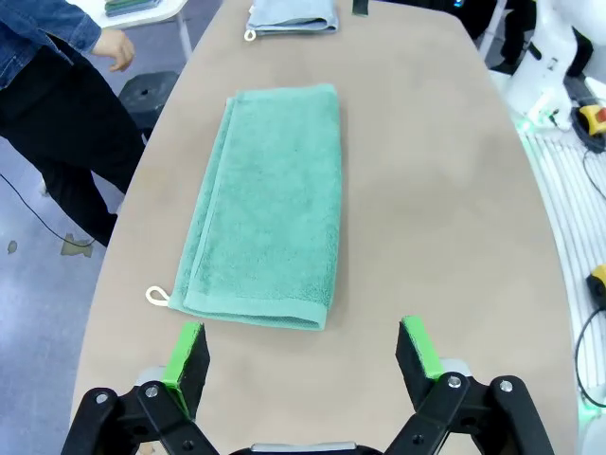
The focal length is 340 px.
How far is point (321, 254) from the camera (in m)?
0.370
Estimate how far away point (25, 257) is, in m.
1.330
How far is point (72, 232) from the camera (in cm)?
139.9
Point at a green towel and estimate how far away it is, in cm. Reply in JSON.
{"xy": [258, 264], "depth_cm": 37.2}
